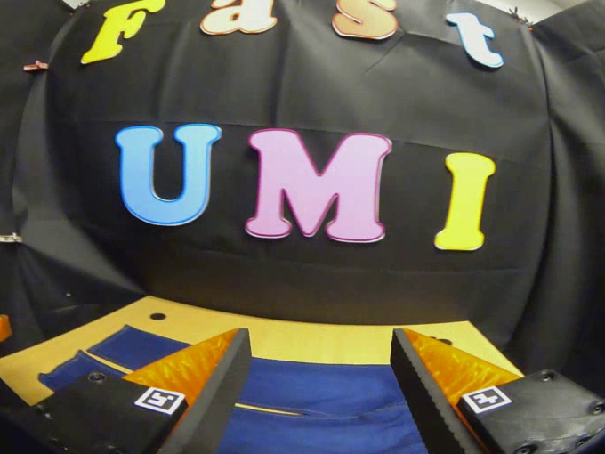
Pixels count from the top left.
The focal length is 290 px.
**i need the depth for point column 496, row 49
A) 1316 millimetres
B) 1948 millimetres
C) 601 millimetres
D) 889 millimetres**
C)

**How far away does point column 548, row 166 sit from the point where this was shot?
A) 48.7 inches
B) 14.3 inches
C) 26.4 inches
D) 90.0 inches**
C)

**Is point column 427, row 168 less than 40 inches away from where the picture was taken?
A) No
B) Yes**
B)

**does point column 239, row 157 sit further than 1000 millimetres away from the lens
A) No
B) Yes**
A)

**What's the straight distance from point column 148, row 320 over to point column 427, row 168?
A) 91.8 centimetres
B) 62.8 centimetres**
A)

